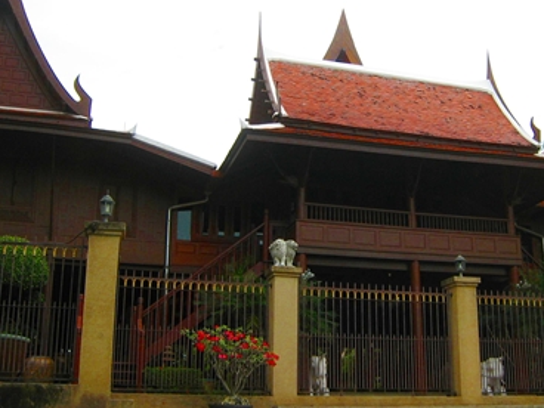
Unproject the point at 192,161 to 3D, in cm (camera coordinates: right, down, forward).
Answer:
(-154, -83, 1733)

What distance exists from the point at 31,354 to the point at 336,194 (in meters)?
10.3

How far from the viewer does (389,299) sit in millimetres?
12494

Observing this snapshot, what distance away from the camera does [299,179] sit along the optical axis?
17.2 meters

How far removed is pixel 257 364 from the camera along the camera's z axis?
10642 mm

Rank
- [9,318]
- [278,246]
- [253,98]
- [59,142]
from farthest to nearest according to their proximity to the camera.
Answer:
[253,98] → [59,142] → [278,246] → [9,318]

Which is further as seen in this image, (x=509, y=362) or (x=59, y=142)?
(x=59, y=142)

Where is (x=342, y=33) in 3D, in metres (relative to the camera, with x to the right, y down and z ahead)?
(1.93, -4.70, 23.89)

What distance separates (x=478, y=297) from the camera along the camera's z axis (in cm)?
1263

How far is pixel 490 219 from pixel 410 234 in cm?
210

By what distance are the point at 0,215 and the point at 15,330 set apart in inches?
298

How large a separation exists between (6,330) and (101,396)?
1.51m

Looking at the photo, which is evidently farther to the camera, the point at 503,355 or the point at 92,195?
the point at 92,195

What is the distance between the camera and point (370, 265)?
17.3 metres

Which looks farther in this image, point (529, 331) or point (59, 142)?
point (59, 142)

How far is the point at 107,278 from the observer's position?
9.74m

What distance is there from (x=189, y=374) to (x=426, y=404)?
325 centimetres

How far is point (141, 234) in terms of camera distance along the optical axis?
58.7 feet

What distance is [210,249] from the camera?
60.5ft

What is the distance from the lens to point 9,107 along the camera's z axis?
17404 millimetres

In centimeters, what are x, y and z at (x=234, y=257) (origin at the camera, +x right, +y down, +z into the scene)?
(-73, 106, 1727)

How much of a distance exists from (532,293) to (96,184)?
8.75m

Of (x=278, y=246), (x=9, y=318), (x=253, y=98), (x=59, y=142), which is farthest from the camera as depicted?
(x=253, y=98)
